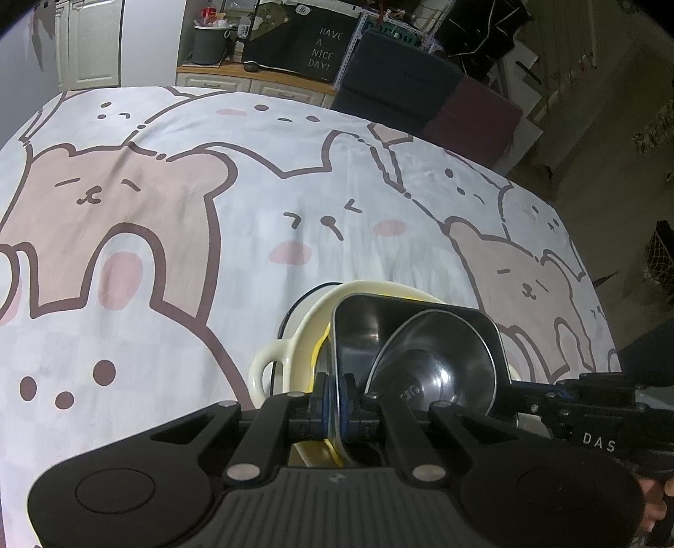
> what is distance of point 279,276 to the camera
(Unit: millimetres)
289
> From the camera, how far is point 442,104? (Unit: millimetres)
953
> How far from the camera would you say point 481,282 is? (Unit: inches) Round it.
15
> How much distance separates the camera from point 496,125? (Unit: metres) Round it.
1.63
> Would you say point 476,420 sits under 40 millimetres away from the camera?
Nope.
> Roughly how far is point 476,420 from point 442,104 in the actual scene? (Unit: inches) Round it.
48
